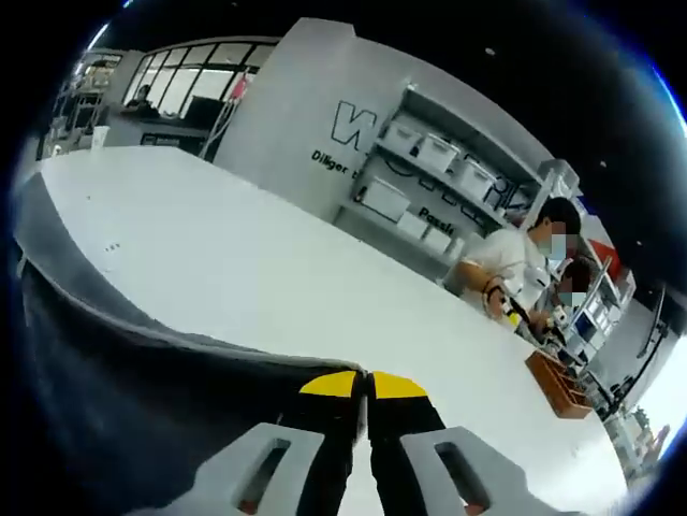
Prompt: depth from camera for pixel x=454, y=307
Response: 0.627 m

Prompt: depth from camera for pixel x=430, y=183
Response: 2.165 m

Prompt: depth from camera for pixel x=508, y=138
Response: 1.839 m

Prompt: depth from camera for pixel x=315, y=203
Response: 2.381 m

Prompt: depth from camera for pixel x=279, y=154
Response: 2.211 m

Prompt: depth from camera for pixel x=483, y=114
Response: 1.800 m

